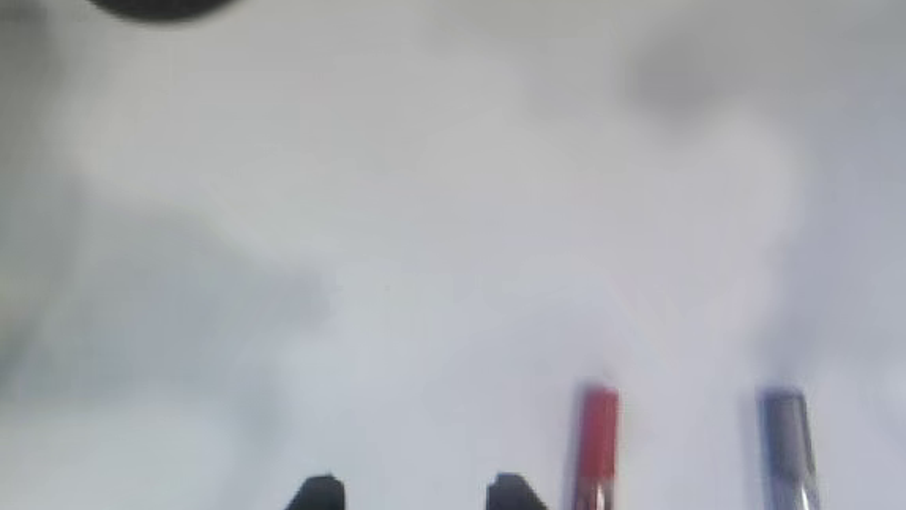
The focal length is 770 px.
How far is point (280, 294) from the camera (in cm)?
27.4
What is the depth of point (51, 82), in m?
0.270
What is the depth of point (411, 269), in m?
0.278
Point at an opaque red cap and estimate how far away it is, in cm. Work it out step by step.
Position in the image: (599, 417)
Endpoints: (596, 479), (600, 388)
Apparent size = √((600 − 596)² + (479 − 388)²) = 91 px
Physical size ≈ 3.2 cm
Distance from the camera = focal length × physical size ÷ apparent size = 770 × 3.2 ÷ 91 = 27.1 cm
